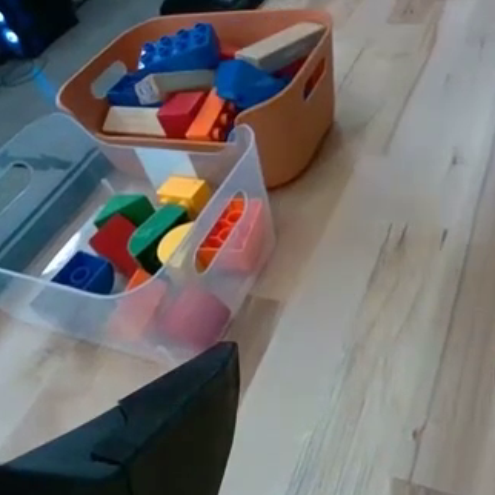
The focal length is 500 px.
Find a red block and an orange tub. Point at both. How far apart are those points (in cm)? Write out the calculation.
Red block: at (182, 106), depth ≈ 37.0 cm
Orange tub: at (291, 119), depth ≈ 34.9 cm
Gap in the image plane ≈ 8.4 cm
Depth gap = 37.0 − 34.9 = 2.1 cm
Straight-line distance = √(gap in the image plane² + depth gap²) = √(8.4² + 2.1²) = 8.7 cm
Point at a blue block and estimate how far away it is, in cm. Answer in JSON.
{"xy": [86, 274], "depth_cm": 32.8}
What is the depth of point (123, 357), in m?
0.314
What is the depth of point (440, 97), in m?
0.423
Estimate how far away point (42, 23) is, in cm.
334.5
